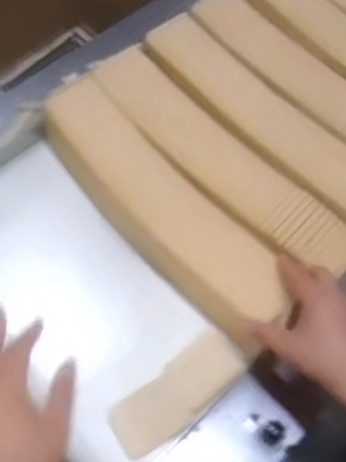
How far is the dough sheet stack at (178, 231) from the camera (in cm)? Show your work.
Edges: (49, 100), (274, 317)
Actual size ≈ 34.5 cm
Apparent size = √((274 - 49)² + (317 - 100)²) = 313 px
Focal length ≈ 570 px
Distance from the camera = focal length × actual size / apparent size = 570 × 34.5 / 313 = 62.8 cm
